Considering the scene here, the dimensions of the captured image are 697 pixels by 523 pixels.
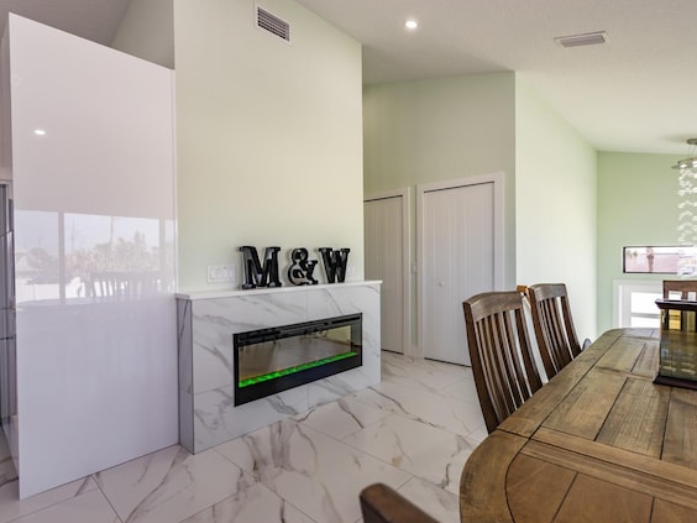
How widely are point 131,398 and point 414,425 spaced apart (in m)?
1.85

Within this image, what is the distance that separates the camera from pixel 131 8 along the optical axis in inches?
126

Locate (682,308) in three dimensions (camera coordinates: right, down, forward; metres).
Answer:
(1.49, 0.21, 1.64)

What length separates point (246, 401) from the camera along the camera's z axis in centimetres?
264

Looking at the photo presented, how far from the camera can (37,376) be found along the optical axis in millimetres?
2056

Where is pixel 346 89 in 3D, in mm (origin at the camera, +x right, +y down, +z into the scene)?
(-10, -1626, 3624)

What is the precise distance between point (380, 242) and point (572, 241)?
8.89 ft

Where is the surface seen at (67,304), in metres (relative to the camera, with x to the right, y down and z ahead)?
(-1.53, 0.24, 2.16)

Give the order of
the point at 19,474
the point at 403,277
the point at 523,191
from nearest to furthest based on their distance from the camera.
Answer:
the point at 19,474 < the point at 523,191 < the point at 403,277

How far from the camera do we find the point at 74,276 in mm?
2196

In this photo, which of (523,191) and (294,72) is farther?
(523,191)

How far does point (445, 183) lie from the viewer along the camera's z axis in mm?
4301

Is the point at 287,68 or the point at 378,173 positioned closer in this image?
the point at 287,68

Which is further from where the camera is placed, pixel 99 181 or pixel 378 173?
pixel 378 173

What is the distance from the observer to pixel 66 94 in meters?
2.17

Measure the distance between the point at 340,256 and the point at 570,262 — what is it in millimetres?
3523

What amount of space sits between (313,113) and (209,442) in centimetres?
264

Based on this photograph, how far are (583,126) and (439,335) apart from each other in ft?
11.4

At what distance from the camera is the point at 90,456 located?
7.26 ft

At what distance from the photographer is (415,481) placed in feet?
6.66

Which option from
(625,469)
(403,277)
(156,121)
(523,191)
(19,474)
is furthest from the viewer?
(403,277)

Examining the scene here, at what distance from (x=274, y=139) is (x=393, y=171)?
2125mm

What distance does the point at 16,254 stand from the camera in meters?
2.04
